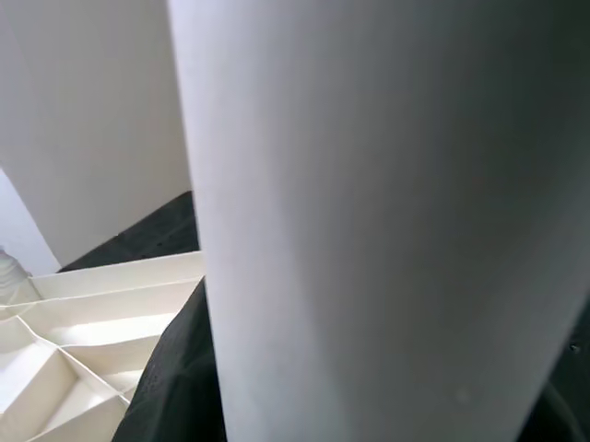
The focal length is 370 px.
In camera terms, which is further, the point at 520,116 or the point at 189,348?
the point at 189,348

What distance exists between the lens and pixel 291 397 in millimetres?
62

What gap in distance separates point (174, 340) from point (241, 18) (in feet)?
0.173

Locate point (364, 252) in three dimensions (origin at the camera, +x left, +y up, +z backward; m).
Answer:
(-0.009, -0.005, -0.050)

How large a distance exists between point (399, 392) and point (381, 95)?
4.5 centimetres

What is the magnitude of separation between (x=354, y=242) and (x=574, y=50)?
0.033 metres

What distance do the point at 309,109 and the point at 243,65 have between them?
0.033 ft

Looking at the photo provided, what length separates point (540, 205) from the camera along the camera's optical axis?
48mm

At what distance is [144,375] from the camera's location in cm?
6.4

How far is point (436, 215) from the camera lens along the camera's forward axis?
0.048 meters

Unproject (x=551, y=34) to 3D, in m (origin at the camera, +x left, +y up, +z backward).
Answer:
(-0.028, 0.020, -0.041)

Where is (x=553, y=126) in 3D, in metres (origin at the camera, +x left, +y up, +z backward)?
(-0.031, 0.011, -0.045)

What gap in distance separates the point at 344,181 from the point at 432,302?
21 millimetres

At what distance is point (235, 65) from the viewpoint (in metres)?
0.047

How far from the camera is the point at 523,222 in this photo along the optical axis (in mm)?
49

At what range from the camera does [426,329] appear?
0.177 feet

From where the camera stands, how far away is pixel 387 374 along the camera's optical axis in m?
0.058

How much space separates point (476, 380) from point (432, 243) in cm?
2.6

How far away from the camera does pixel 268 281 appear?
56 mm

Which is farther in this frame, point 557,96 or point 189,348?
point 189,348

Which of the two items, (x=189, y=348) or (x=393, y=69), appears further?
(x=189, y=348)
